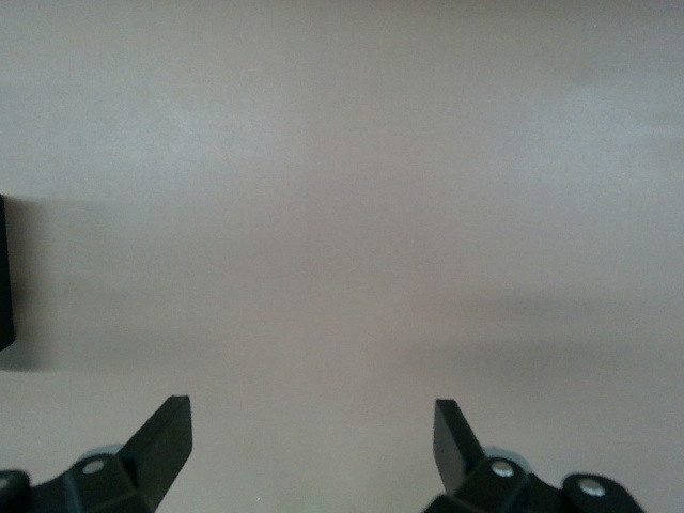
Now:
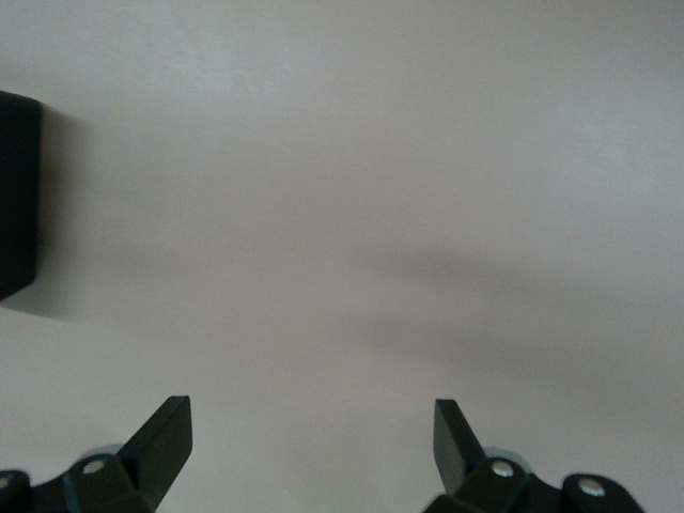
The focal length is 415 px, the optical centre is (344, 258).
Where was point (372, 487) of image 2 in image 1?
[334, 481]
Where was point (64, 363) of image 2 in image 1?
[48, 410]
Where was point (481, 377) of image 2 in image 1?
[404, 359]
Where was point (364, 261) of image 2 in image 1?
[280, 274]
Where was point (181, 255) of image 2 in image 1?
[130, 298]
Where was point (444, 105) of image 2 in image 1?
[314, 137]
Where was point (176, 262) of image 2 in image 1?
[127, 304]
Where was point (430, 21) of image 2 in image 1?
[288, 77]
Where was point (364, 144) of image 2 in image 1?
[258, 180]
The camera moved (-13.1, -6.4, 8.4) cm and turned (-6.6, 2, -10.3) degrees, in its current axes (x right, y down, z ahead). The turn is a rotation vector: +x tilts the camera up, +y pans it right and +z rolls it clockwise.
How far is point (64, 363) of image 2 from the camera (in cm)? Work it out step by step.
Match in image 1: (48, 410)
Lens distortion: small
Corrected for the turn = (48, 410) rotated by (6.6, -2, 10.3) degrees = (16, 306)
Disparity in y = 306 − 363 = -57 px
Pixels from centre = 306 − 258 = 48 px
Depth = (focal length × move down − pixels from centre × move ahead) ÷ disparity = (415 × (-6.4) − 48 × 8.4) ÷ (-57) = (-2656 − 403.2) ÷ (-57) = -3059.2 ÷ (-57) = 53.7 cm
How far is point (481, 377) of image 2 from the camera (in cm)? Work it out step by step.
Match in image 1: (404, 359)
Lens distortion: small
Corrected for the turn = (404, 359) rotated by (6.6, -2, 10.3) degrees = (374, 317)
Disparity in x = 374 − 481 = -107 px
Pixels from centre = 374 − 344 = 30 px
Depth = (focal length × move right − pixels from centre × move ahead) ÷ disparity = (415 × (-13.1) − 30 × 8.4) ÷ (-107) = (-5436.5 − 252) ÷ (-107) = -5688.5 ÷ (-107) = 53.2 cm
